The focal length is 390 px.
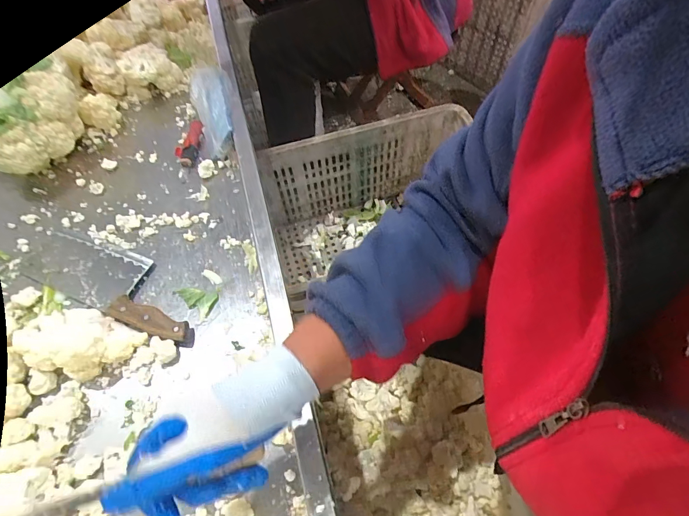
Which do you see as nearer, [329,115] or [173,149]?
[173,149]

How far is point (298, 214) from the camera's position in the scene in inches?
43.10

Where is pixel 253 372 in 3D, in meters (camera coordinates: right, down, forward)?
(-0.067, 0.084, 0.284)

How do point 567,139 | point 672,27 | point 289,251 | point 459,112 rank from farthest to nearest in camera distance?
point 289,251
point 459,112
point 567,139
point 672,27

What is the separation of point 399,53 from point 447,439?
0.820 metres

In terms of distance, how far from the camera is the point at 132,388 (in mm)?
499

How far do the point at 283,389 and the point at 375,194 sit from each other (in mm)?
868

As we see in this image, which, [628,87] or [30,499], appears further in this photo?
[30,499]

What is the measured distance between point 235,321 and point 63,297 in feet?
0.892

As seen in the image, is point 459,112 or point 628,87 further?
point 459,112

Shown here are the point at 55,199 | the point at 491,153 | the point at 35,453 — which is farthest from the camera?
the point at 55,199

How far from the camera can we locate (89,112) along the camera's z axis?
0.739m

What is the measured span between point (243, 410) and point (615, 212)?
0.253 meters

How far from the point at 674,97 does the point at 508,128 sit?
0.420ft

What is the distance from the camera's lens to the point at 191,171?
691 millimetres

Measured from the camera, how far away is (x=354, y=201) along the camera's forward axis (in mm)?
1104

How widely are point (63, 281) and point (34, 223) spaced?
6.78 inches

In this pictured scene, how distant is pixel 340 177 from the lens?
1011 mm

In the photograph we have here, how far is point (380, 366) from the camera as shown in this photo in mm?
312

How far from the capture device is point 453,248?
327mm

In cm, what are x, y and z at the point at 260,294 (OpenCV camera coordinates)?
(-11.9, 5.1, 54.6)

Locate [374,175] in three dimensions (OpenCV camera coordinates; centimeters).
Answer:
(8.1, -22.1, 104.0)

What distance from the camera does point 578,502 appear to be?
0.237 m
